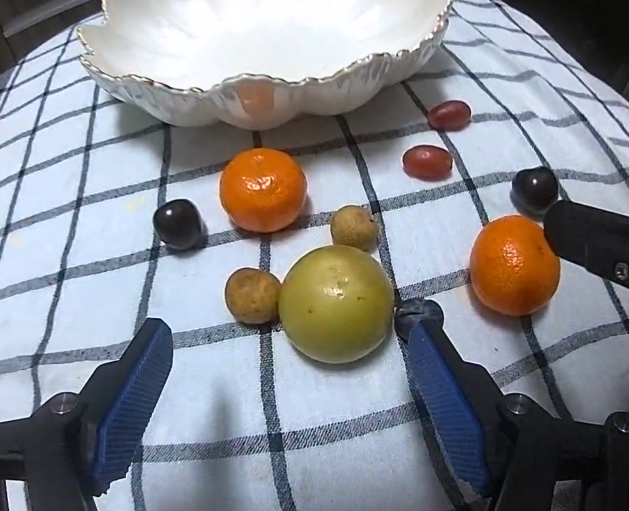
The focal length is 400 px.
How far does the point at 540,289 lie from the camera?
0.153m

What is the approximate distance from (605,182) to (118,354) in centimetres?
30.6

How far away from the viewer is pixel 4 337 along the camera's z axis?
17.6cm

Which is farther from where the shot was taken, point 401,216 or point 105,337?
point 401,216

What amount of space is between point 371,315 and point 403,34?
0.235 meters

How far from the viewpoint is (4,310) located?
0.184 metres

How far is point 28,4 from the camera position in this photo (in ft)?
1.808

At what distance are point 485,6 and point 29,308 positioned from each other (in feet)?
1.554

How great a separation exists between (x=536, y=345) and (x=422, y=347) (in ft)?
0.322

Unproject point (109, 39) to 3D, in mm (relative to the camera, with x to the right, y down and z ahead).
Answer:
(-161, -169, 253)

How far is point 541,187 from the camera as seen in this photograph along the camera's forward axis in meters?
0.192

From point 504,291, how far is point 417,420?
0.065 m

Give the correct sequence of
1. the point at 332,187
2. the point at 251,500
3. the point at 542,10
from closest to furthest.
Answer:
the point at 251,500 < the point at 332,187 < the point at 542,10

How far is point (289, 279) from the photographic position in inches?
6.07

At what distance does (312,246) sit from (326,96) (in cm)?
7.8

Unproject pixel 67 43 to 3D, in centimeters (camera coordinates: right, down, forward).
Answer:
(-27.8, -23.5, 34.2)

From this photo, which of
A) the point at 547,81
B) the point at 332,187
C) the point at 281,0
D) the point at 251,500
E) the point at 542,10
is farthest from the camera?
the point at 542,10

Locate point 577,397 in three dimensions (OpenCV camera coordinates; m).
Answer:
(0.124, 0.069, 0.151)

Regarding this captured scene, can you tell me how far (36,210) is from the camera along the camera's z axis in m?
0.223

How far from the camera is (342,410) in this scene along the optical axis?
0.160m

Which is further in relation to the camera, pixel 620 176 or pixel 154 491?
pixel 620 176

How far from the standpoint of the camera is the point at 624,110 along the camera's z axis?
24.3cm

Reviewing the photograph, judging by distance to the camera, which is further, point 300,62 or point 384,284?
point 300,62
